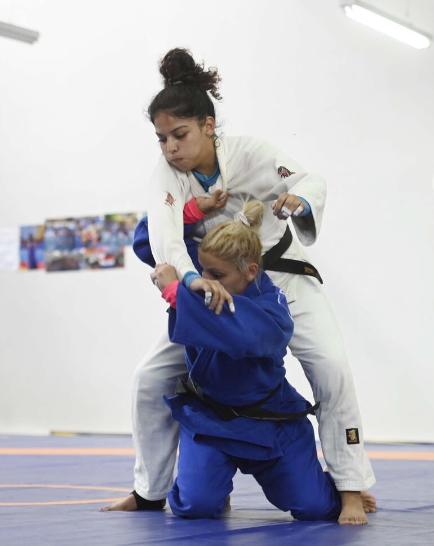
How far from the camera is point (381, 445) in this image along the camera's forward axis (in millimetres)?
11656

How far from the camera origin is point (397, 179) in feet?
40.7

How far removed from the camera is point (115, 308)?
14602mm

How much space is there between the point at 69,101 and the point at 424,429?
18.4ft

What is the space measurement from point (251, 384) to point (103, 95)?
35.8 ft

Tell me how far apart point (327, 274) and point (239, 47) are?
2468 mm

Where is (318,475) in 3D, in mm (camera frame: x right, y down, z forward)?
(321, 640, 4687)

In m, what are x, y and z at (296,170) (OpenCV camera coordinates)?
(0.27, -0.35, 5.01)

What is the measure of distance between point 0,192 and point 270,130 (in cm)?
374

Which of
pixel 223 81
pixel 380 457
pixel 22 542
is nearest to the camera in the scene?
pixel 22 542

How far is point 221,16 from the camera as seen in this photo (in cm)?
1404

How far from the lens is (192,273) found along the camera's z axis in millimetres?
4316

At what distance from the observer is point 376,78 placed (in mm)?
12711

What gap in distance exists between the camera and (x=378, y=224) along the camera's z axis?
41.0ft

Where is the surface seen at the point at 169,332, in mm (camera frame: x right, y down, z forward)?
(-132, 167, 4145)

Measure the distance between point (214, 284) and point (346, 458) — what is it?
0.95 metres

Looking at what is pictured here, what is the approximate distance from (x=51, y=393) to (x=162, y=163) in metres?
9.98

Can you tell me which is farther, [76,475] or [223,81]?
[223,81]

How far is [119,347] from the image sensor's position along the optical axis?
570 inches

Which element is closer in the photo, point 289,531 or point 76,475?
point 289,531

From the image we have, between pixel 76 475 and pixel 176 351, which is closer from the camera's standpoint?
pixel 176 351

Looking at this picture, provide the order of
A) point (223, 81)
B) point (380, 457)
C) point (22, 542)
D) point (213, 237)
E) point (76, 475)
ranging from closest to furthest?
point (22, 542), point (213, 237), point (76, 475), point (380, 457), point (223, 81)

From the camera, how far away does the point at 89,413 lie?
14.5m
